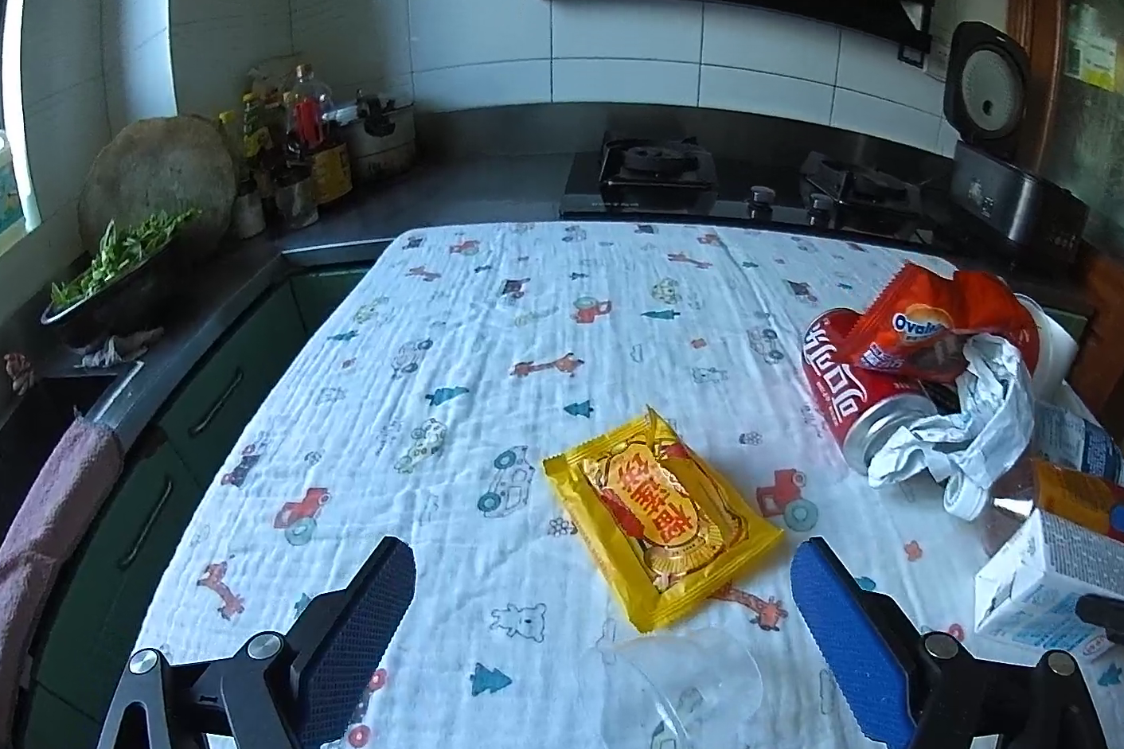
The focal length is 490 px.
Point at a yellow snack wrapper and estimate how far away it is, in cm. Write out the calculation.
Position in the image: (663, 523)
Edges: (590, 552), (719, 475)
Span in pixels = √((719 − 590)² + (552 − 475)²) = 150 px
Actual span ≈ 7.1 cm
Depth = focal length × actual span ÷ span in pixels = 490 × 7.1 ÷ 150 = 23.2 cm
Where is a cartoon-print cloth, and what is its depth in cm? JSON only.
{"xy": [481, 350], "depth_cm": 37.1}
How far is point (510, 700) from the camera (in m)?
0.18
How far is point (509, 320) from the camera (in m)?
0.40
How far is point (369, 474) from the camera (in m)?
0.27
